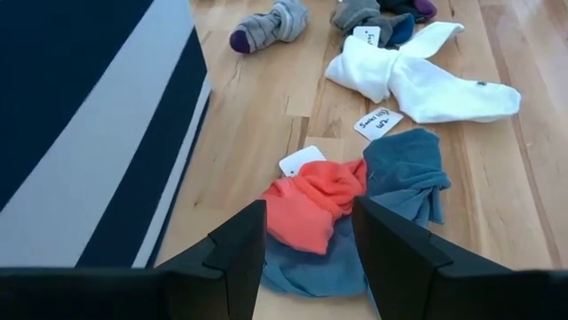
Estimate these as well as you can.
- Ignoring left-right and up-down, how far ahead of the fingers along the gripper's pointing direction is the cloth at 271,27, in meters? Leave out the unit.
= 0.375
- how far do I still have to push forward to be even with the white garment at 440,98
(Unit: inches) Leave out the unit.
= 9.2
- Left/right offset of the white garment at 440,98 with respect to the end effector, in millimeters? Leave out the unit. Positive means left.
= -164
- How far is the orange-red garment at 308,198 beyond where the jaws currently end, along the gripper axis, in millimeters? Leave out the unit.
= 125
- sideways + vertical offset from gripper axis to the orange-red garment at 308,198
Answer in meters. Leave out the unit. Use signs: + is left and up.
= -0.008, -0.058
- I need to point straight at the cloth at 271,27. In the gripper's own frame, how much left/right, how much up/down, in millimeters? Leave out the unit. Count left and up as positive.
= 34, 100
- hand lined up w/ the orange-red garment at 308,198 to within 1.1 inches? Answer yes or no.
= no
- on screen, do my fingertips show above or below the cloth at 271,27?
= below
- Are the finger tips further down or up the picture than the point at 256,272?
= up
